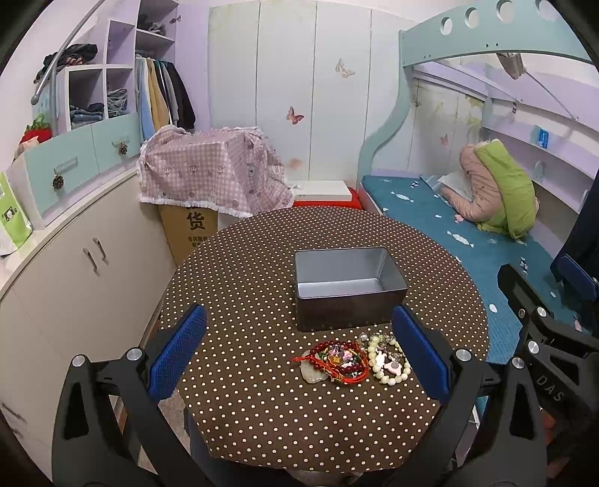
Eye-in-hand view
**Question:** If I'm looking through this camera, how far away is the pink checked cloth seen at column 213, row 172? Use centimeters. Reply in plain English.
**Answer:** 94.5 cm from the camera.

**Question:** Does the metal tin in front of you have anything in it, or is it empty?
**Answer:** The metal tin is empty.

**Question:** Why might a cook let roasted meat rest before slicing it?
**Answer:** Resting helps the meat keep more of its juices when it is cut.

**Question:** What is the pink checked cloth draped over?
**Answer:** A cardboard box

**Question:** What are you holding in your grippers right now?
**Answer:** Nothing

